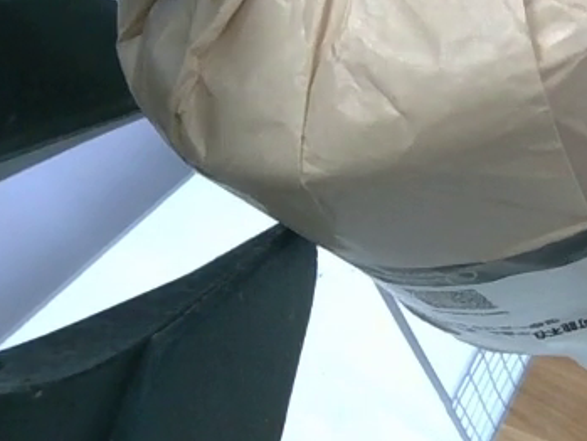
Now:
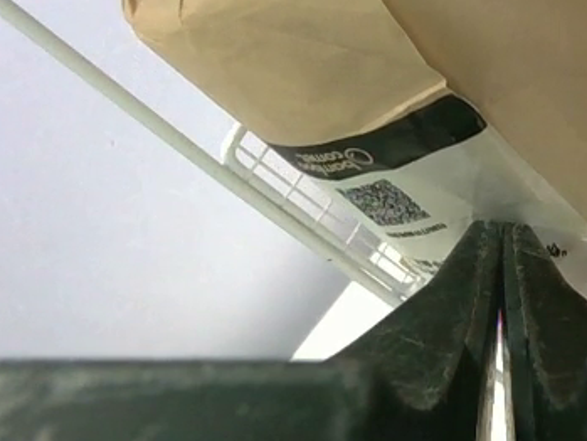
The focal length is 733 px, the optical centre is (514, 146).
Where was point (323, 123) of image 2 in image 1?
moved
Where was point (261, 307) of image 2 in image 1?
out of view
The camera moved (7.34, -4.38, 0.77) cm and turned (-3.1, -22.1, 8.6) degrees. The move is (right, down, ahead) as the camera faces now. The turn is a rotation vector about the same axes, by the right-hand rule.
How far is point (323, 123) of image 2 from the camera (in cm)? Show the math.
Match in image 1: it moved, so can't triangulate
Depth by eye ≈ 12.0 cm
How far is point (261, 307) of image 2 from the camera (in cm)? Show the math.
Match in image 1: out of view, so can't triangulate
Depth by eye ≈ 65.6 cm
